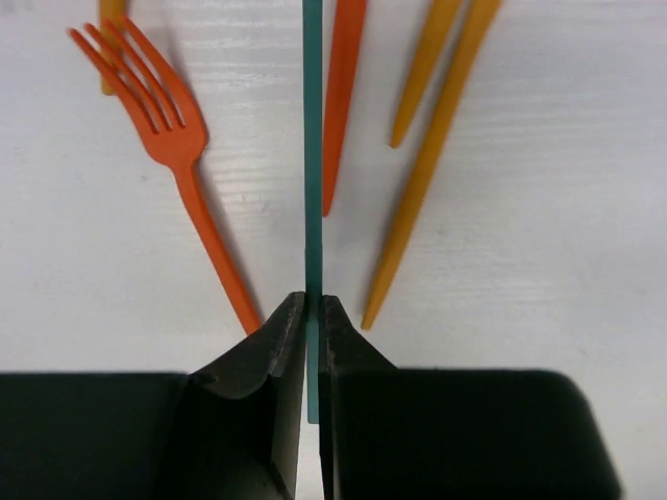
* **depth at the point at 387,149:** 14 centimetres
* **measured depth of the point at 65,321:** 19 centimetres
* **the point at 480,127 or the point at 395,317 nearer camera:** the point at 480,127
